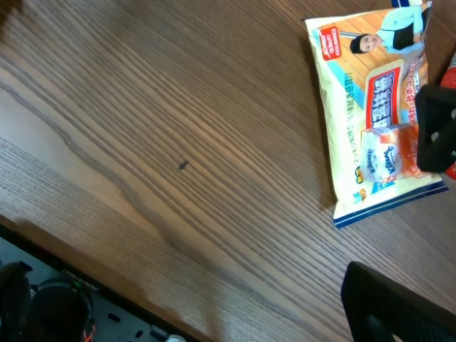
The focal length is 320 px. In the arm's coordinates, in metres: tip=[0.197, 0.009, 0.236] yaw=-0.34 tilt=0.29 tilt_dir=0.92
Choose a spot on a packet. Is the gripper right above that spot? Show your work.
Packet: pixel (367, 45)
Where the gripper would land: (164, 157)
Gap right in the picture ≈ 0.185 m
Gap up in the picture ≈ 0.111 m
Picture right, in the arm's axes = (cos(yaw), sin(yaw)) = (cos(-0.34), sin(-0.34)) = (0.943, -0.333)
Picture up, in the arm's axes = (-sin(yaw), cos(yaw)) = (0.333, 0.943)
Move = gap right * picture right + gap up * picture up = 0.185 * (0.943, -0.333) + 0.111 * (0.333, 0.943) = (0.211, 0.043) m
New position = tip + move = (0.197, 0.009) + (0.211, 0.043) = (0.408, 0.052) m
Length of the move = sqrt(0.211^2 + 0.043^2) = 0.215 m
Lined up (within 0.02 m)? 0.215 >= 0.02, so no
